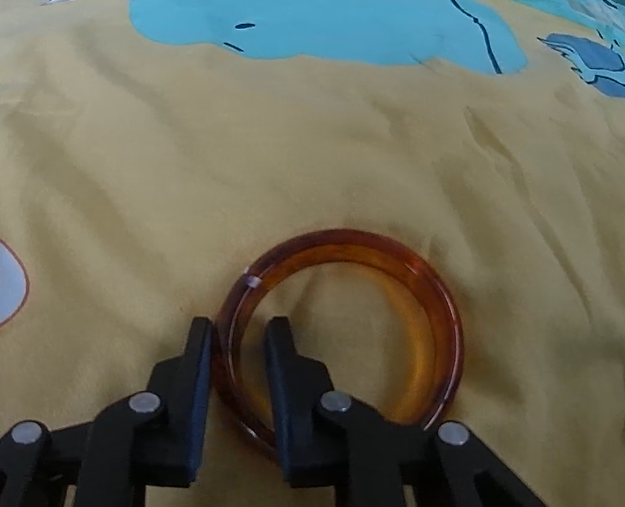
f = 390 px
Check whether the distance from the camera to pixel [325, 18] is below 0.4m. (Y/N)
Y
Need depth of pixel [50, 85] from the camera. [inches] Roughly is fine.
7in from the camera.
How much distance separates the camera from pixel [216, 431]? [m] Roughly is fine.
It's roughly 0.09m from the lens.
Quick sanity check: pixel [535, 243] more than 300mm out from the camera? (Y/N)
N
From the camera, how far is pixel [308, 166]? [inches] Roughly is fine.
6in.
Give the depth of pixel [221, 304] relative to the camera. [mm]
About 113mm.
